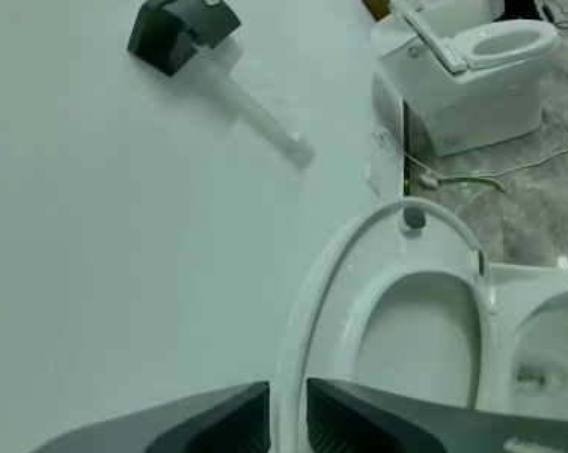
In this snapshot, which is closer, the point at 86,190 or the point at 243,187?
the point at 86,190

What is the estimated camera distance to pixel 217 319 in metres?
0.357

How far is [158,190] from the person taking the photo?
1.101 feet

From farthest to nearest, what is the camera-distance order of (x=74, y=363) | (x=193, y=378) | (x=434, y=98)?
(x=434, y=98) > (x=193, y=378) > (x=74, y=363)

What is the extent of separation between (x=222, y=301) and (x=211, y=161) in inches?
9.98

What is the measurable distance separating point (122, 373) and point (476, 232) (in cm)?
114.1

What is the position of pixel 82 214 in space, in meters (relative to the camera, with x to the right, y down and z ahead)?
(-0.276, -0.030, 0.255)

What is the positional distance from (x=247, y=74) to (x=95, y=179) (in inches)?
13.55

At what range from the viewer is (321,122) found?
0.662 meters

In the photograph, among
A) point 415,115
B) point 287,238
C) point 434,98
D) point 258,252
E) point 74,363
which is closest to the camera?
point 74,363

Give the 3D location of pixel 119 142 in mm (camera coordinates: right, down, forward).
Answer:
(-248, -141, 306)

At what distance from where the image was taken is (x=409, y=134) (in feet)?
4.139

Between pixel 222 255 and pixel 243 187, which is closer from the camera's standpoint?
pixel 222 255

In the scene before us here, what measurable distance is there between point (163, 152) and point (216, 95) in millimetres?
178

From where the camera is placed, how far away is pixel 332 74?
76.8cm

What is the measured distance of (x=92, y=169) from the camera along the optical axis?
0.274 meters

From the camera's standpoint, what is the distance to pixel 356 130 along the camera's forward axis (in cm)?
80.0

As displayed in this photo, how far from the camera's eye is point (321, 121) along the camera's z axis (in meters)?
0.663

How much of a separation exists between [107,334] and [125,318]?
0.116ft

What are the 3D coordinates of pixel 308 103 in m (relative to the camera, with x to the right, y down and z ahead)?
(0.068, -0.355, 0.635)

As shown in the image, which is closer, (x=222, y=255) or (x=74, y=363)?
(x=74, y=363)

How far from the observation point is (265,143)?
50.4 cm

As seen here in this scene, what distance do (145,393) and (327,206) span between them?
1.884ft
